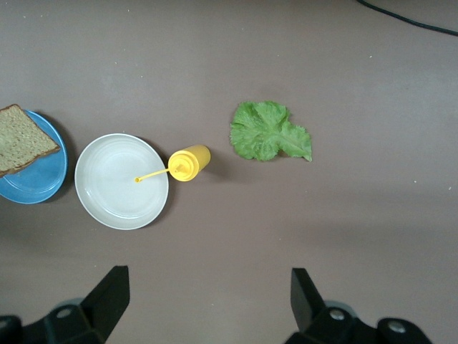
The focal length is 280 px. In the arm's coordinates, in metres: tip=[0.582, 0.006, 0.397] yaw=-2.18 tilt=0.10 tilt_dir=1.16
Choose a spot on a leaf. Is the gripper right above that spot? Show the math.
Leaf: at (262, 132)
Going straight down, the gripper lands at: (243, 175)
Gap right in the image ≈ 0.039 m
Gap up in the image ≈ 0.086 m
Image right, in the arm's axes = (cos(yaw), sin(yaw)) = (cos(-2.18), sin(-2.18)) = (-0.572, -0.820)
Image up, in the arm's axes = (-sin(yaw), cos(yaw)) = (0.820, -0.572)
Move = gap right × image right + gap up × image up = 0.039 × (-0.572, -0.820) + 0.086 × (0.820, -0.572) = (0.048, -0.081) m
Target = tip + move = (0.582, 0.006) + (0.048, -0.081) = (0.630, -0.075) m
Distance to move = √(0.048² + (-0.081)²) = 0.094 m
Lined up (within 0.02 m)? 0.094 ≥ 0.02, so no
